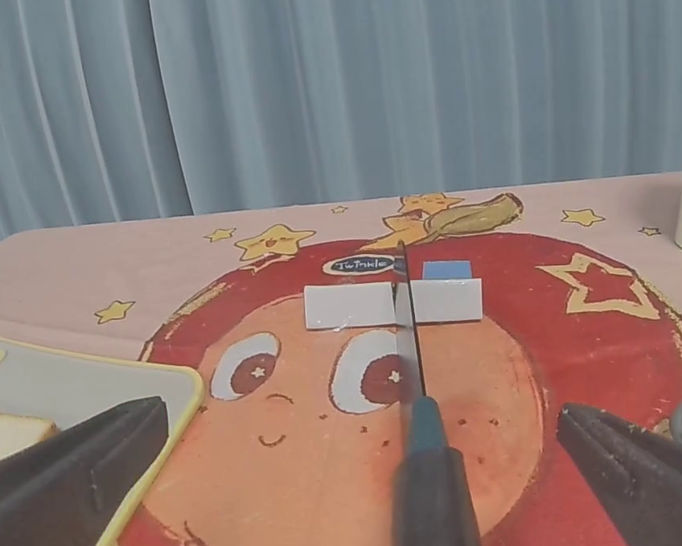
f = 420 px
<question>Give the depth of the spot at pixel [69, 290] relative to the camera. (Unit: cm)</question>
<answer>about 39.6 cm</answer>
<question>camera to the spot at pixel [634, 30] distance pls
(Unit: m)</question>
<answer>about 0.698 m</answer>
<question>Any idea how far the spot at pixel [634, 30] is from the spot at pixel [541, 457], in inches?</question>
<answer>about 38.9 in</answer>
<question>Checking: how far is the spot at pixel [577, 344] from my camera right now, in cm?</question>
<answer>about 22.1 cm</answer>
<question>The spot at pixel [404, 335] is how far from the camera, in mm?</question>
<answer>about 248 mm</answer>
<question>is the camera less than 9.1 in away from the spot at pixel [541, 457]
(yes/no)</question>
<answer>yes</answer>
